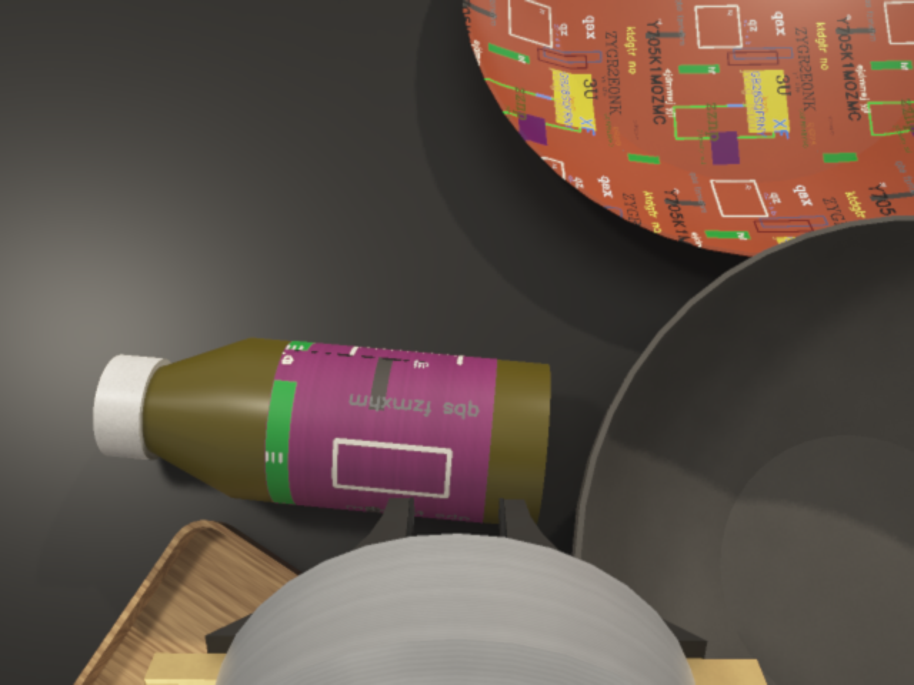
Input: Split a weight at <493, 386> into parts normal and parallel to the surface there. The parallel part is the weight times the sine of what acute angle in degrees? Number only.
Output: 32
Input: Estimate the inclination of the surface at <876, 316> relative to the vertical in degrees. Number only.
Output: 47
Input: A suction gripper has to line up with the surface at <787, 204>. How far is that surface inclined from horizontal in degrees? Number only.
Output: 30
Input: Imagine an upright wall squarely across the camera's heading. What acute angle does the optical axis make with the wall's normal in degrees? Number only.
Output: 77
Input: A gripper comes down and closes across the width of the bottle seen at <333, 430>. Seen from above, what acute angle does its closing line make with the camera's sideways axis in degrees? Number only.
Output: 81
